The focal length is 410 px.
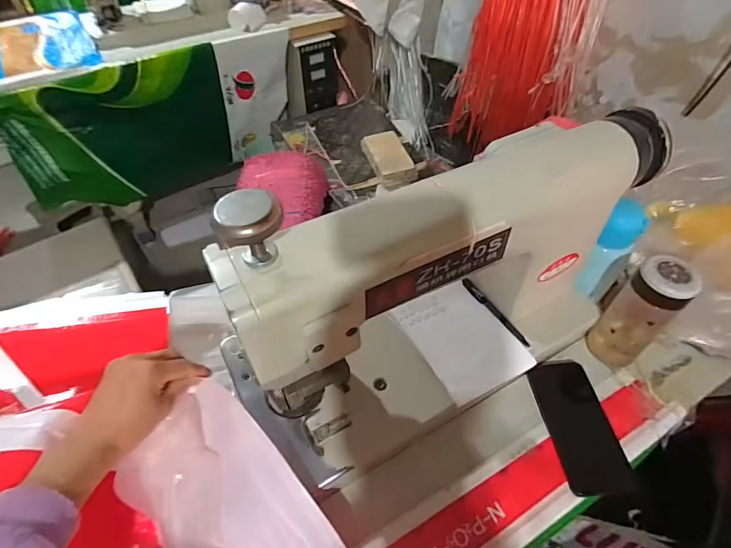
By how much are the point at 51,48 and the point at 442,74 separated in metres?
1.169

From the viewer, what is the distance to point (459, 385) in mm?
520

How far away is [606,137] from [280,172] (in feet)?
2.807

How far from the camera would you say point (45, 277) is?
1.337 meters

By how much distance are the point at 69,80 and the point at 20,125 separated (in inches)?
7.80

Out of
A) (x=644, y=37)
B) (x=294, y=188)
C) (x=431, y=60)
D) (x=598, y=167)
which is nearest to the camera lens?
(x=598, y=167)

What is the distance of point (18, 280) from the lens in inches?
51.27

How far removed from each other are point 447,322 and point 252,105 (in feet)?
4.200

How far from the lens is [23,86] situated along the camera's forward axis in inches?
45.62

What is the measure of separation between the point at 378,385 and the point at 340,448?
8.7cm

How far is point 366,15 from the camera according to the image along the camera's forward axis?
4.569ft

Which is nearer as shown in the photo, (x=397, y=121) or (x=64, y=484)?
(x=64, y=484)

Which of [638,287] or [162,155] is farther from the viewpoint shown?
[162,155]

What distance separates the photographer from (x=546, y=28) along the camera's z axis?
83.6 cm

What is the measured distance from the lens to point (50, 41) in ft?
4.091

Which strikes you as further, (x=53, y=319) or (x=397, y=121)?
(x=397, y=121)

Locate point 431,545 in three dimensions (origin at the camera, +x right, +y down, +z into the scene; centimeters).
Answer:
(7.2, 29.8, 45.4)

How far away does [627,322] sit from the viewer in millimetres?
538

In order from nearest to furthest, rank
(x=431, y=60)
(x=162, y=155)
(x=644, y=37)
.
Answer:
(x=644, y=37)
(x=431, y=60)
(x=162, y=155)

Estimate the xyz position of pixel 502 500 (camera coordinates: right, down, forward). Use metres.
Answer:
(0.159, 0.263, 0.480)

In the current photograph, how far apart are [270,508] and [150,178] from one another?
54.49 inches

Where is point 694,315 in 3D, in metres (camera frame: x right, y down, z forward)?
(0.408, 0.052, 0.515)

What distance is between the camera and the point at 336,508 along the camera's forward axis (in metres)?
0.459
